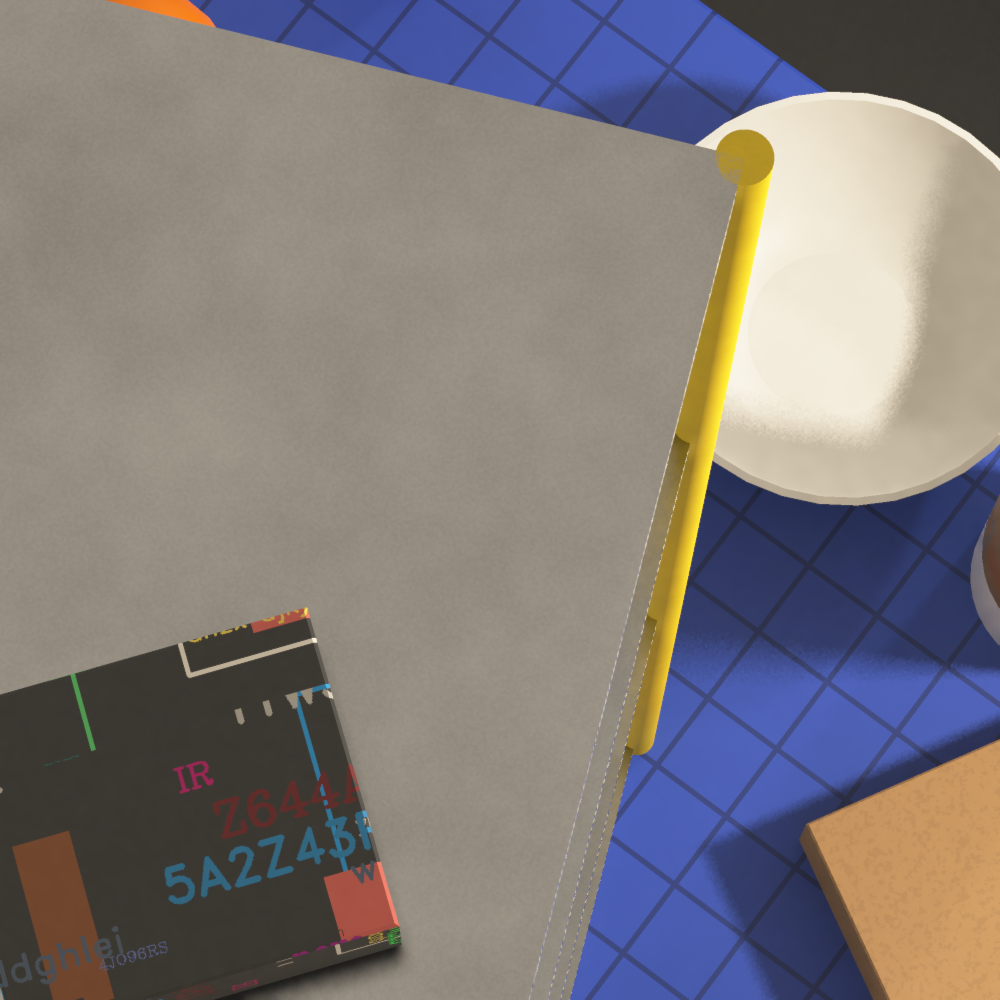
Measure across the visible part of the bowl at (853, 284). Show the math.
Physical span: about 16.2 cm
Edges: (844, 92), (865, 503)
Span in the image = sqrt((865 - 844)^2 + (503 - 92)^2) = 412 px
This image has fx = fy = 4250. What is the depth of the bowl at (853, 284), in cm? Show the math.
Distance = focal length * physical span / span in the image = 4250 * 16.2 / 412 = 167.1 cm
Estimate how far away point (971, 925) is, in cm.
156.9
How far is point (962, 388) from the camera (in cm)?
164.3
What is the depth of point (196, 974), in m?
0.881
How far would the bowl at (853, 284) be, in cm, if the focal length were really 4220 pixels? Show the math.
Distance = focal length * physical span / span in the image = 4220 * 16.2 / 412 = 165.9 cm
